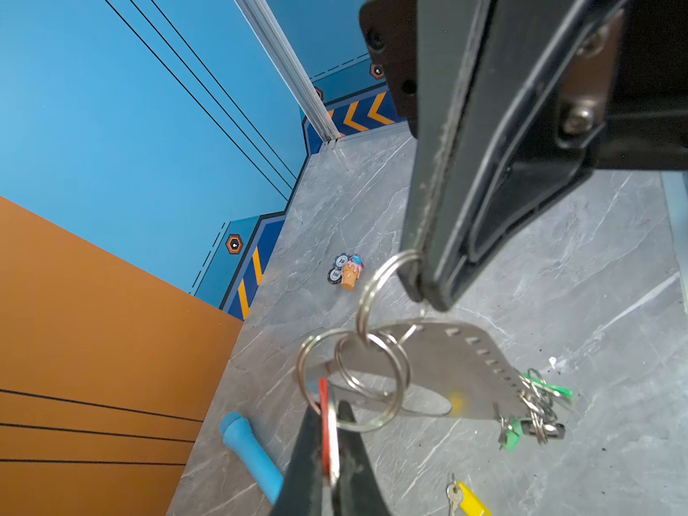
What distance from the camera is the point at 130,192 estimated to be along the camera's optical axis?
47.4 centimetres

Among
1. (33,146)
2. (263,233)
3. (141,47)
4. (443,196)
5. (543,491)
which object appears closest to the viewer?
(443,196)

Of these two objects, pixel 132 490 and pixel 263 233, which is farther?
pixel 263 233

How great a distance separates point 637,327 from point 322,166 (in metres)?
0.697

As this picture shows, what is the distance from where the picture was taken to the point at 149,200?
500 millimetres

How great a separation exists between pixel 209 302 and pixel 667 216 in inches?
29.47

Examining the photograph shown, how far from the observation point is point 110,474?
1.498ft

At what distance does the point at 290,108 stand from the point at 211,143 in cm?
29.1

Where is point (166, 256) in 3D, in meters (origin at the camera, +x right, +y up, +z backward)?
(-0.334, 0.002, -0.526)

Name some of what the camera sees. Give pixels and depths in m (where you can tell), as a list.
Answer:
- red-tagged key [324, 415]: 0.081 m
- keyring [453, 366]
- yellow-tagged key [469, 500]

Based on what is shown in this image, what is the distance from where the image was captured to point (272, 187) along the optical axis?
75.0 cm

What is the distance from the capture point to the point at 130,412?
0.480 m

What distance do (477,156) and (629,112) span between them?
0.063m

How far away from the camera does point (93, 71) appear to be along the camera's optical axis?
1.393 ft

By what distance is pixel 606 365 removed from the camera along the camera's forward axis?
359 mm

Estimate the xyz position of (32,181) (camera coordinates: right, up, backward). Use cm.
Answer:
(-42.8, 9.9, -37.2)

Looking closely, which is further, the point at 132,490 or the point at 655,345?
the point at 132,490

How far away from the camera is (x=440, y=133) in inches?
2.67
